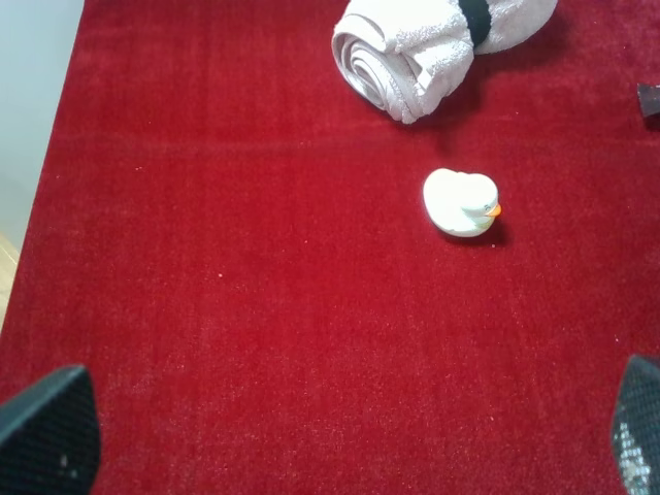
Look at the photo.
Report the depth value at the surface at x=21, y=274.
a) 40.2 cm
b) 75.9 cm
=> a
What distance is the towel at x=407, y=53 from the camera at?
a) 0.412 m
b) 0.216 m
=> a
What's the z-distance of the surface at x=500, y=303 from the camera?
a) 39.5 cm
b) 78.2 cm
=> a
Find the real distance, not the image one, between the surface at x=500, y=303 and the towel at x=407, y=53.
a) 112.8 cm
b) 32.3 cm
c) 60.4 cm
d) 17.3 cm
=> d
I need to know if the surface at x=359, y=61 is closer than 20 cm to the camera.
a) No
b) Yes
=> a
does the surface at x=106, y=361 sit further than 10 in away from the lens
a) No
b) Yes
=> b
